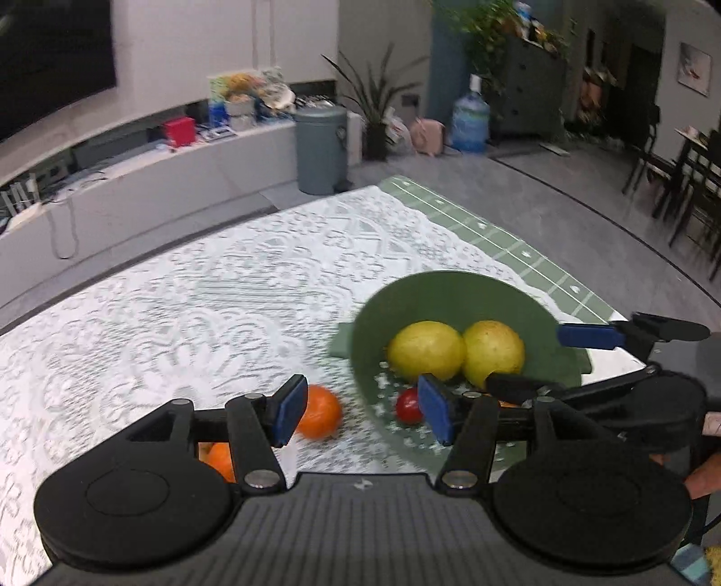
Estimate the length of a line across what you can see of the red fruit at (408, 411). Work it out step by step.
True size ≈ 3.0 cm
Endpoints: (404, 391), (411, 425)
Size in the image = √((411 − 404)² + (425 − 391)²) = 35 px
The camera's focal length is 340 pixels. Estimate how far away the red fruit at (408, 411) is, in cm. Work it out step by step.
Depth = focal length × true size ÷ size in the image = 340 × 3.0 ÷ 35 = 29.1 cm
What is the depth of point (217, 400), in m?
0.29
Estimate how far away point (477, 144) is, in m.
2.15
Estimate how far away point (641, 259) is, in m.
1.31
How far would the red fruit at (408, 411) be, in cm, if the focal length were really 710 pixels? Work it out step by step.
Depth = focal length × true size ÷ size in the image = 710 × 3.0 ÷ 35 = 60.9 cm
